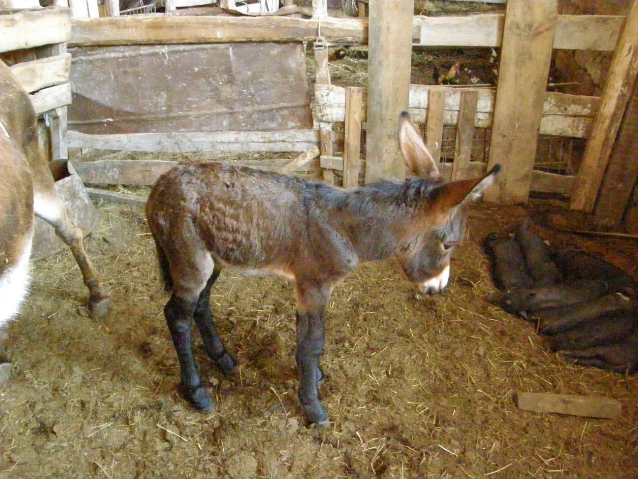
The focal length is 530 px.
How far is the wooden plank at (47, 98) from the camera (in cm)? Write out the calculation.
Endpoints: (32, 104), (71, 90)
Physical size ≈ 37.0 cm
Size in pixels = √((71 - 32)² + (104 - 90)²) = 41 px
Distance from the camera = focal length · physical size / size in pixels = 530 · 37.0 / 41 = 478.3 cm
